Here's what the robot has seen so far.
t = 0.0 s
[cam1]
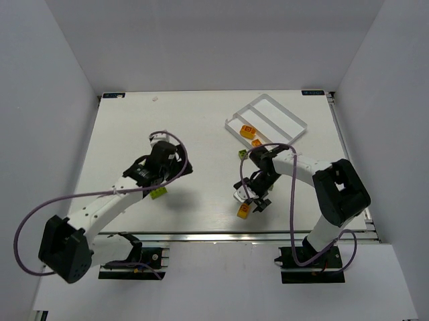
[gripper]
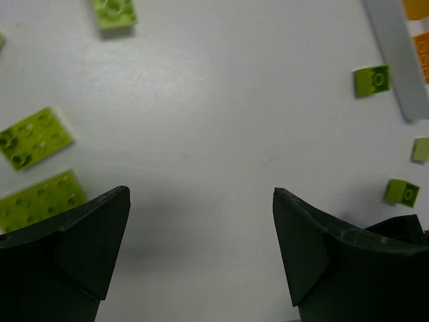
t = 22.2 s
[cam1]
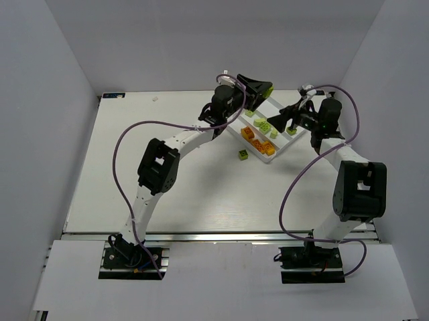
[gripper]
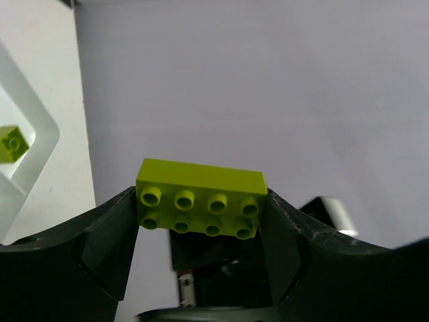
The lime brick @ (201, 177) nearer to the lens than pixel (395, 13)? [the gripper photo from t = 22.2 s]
Yes
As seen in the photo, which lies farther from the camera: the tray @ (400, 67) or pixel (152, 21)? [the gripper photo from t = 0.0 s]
The tray @ (400, 67)
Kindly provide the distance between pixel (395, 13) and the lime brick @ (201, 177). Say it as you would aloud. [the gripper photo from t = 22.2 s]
Five hundred ninety-three millimetres
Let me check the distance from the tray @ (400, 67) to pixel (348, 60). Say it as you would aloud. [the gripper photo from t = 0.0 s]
Seventy-one millimetres
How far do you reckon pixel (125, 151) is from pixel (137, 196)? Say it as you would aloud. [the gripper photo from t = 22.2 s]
Four hundred sixty millimetres
